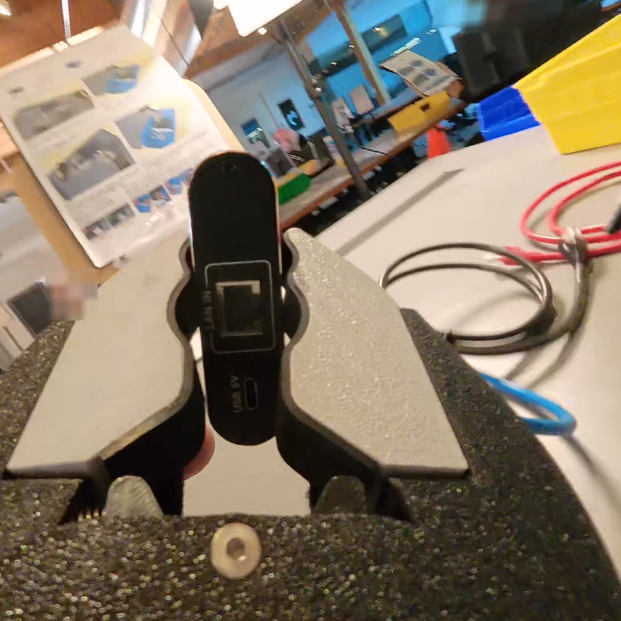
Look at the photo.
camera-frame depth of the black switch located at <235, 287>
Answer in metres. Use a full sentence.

As far as I can tell, the black switch located at <235, 287> is 0.105 meters from the camera.

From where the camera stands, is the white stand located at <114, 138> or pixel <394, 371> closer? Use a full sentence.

Of the white stand located at <114, 138> and pixel <394, 371>, the lower depth value goes to pixel <394, 371>.

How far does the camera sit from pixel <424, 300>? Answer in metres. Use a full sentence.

The distance between the lens and pixel <424, 300> is 0.401 meters.

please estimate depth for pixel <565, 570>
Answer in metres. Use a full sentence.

Pixel <565, 570> lies at roughly 0.061 meters from the camera.

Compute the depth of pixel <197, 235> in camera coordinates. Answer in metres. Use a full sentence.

In camera coordinates, pixel <197, 235> has a depth of 0.100 meters.

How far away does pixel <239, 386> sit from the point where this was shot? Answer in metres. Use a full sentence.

The estimated depth of pixel <239, 386> from the camera is 0.114 meters.

